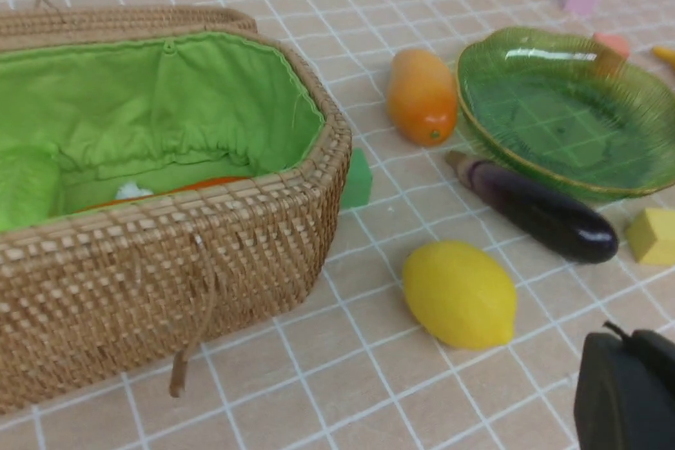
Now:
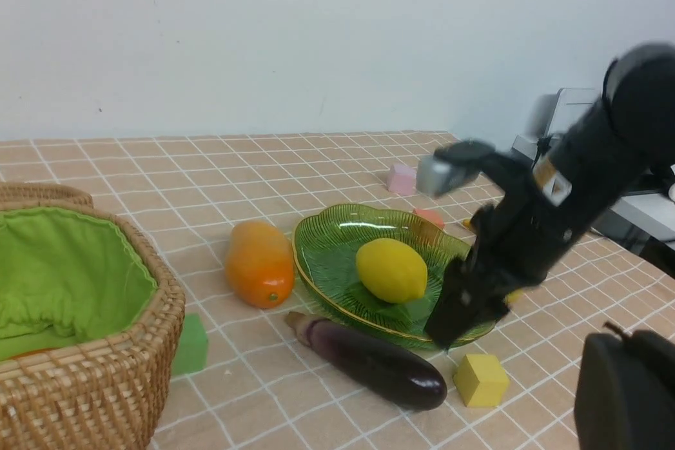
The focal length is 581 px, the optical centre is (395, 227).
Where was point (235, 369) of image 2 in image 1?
[398, 207]
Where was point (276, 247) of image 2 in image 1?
[438, 79]
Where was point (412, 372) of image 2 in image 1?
[580, 223]
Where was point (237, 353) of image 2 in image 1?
[399, 191]
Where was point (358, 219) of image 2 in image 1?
[528, 46]
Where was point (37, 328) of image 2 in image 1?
[214, 156]
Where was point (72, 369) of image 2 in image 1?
[249, 202]
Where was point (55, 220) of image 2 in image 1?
[221, 46]
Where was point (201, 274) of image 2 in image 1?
[363, 107]
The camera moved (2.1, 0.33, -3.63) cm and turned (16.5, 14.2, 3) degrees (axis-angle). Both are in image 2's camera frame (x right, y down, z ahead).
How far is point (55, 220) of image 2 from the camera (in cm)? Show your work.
In image 1: (221, 46)
Lens distortion: small
Without the rotation = (221, 46) rotated by (-16.5, -14.2, -3) degrees = (54, 223)
Shift in y = 223 - 220 = 3 px, too small to triangulate
Depth by eye ~ 42.5 cm
